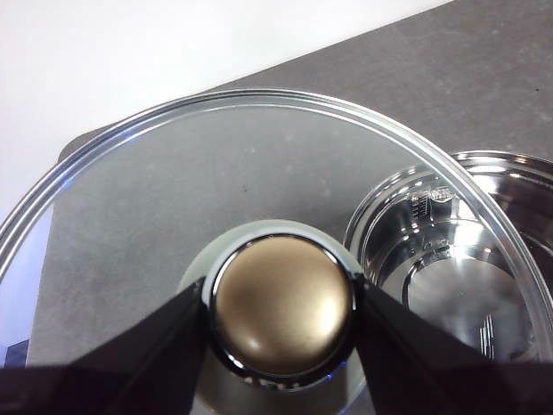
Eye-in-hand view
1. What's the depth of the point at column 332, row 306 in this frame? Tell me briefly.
Depth: 11cm.
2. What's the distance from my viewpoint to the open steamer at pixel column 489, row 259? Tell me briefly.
It's 42cm away.
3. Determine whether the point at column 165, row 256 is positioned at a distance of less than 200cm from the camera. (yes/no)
yes
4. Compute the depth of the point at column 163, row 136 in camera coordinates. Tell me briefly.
Approximately 78cm.
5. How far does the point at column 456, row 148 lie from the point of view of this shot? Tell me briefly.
59cm.
